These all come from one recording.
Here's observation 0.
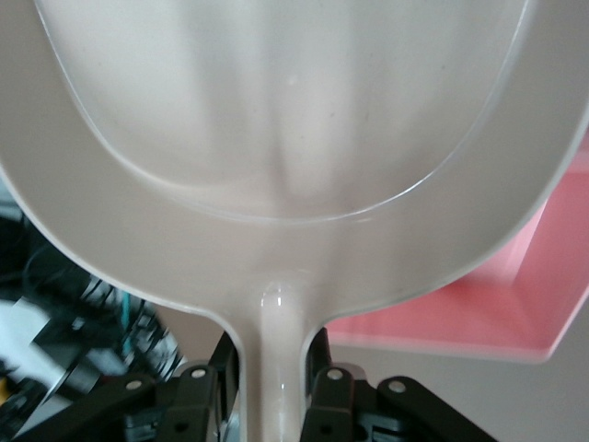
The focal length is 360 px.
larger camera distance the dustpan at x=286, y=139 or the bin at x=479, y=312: bin
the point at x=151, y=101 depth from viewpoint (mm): 173
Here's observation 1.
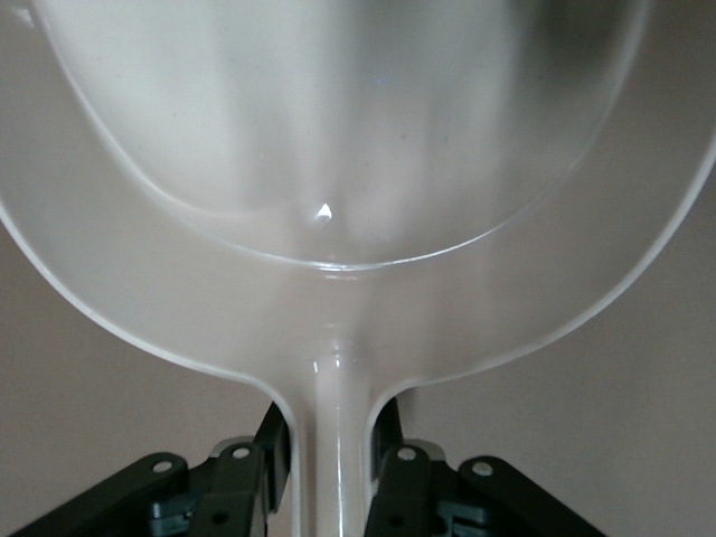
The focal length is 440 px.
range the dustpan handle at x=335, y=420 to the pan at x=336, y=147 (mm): 105
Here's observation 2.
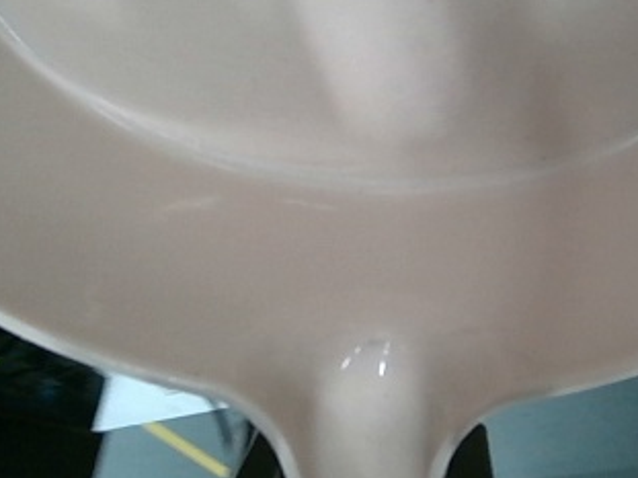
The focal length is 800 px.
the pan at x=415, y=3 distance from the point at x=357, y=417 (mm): 92
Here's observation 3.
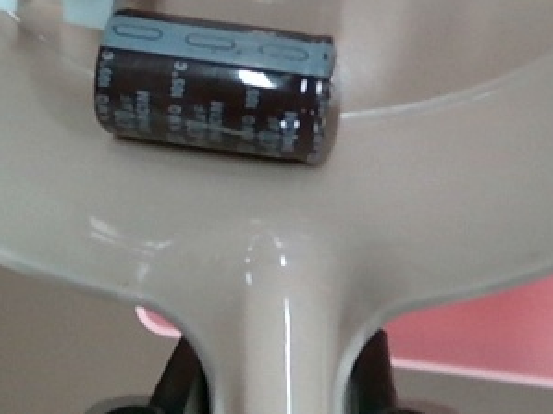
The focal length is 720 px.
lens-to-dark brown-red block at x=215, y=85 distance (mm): 168
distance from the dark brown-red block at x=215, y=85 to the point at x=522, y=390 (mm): 361
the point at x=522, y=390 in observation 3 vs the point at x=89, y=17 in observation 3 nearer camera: point at x=89, y=17 in observation 3
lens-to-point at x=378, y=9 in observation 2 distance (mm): 177
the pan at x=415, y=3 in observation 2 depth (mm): 176
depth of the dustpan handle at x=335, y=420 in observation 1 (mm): 148
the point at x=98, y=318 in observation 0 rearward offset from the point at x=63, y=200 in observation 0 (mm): 485
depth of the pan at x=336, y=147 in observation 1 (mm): 175
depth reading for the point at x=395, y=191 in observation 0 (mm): 188
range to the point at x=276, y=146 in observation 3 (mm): 173
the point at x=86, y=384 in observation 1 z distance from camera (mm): 229
